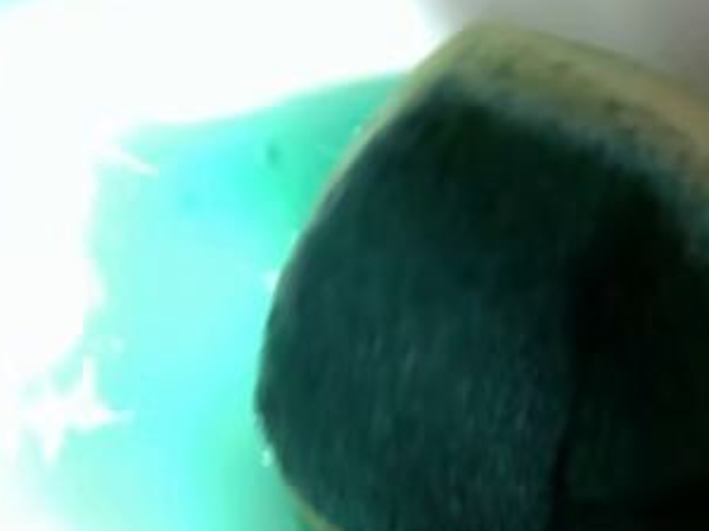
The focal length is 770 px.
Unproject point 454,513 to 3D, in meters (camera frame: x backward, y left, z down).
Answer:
(-0.076, -0.010, 0.025)

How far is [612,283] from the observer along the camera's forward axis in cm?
8.0

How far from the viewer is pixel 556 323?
7.9cm

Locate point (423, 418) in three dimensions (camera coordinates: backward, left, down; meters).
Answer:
(-0.079, -0.007, 0.016)

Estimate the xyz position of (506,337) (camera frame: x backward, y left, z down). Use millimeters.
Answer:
(-79, -16, 8)

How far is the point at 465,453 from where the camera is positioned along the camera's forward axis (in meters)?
0.08

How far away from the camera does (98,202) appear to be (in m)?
0.11

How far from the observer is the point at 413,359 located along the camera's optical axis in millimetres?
80

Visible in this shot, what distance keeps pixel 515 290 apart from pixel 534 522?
2.4cm

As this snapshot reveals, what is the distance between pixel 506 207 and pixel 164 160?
0.163 feet

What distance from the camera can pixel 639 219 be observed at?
8.0 centimetres

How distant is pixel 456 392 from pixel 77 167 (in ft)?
0.21

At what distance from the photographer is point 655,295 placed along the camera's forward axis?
8.0 cm

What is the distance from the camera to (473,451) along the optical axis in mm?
77

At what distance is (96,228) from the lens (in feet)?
0.37
